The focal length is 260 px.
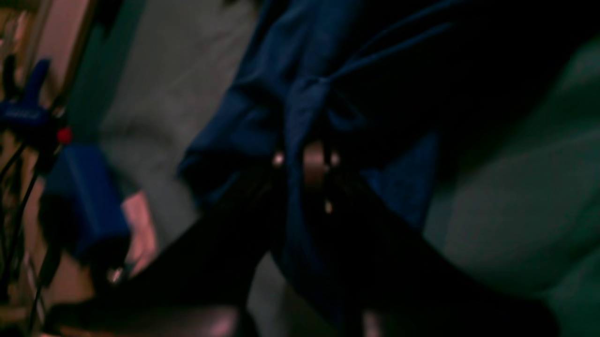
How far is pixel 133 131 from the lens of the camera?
27.6cm

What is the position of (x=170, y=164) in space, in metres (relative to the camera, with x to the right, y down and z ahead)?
(-0.127, -0.006, 0.240)

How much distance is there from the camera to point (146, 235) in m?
0.265

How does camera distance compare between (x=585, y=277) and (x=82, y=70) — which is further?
(x=82, y=70)

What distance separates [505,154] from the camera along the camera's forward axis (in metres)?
0.108

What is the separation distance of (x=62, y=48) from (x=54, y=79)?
0.048 meters

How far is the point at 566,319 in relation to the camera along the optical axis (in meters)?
0.098

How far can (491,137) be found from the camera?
0.363 ft

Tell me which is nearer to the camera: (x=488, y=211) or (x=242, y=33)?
(x=488, y=211)

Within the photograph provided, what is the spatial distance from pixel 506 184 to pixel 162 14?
0.306 metres

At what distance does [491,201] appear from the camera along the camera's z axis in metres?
0.111

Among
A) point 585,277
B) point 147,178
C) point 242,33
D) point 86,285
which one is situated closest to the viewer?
point 585,277

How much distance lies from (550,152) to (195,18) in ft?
0.843

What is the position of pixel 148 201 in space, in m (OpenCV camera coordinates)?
(-0.162, 0.031, 0.262)

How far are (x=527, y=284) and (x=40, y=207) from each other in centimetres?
42.7

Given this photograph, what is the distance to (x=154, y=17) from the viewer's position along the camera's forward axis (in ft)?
0.827

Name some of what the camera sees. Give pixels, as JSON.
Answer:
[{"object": "t-shirt", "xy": [290, 107]}]

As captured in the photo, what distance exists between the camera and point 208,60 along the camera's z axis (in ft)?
0.687
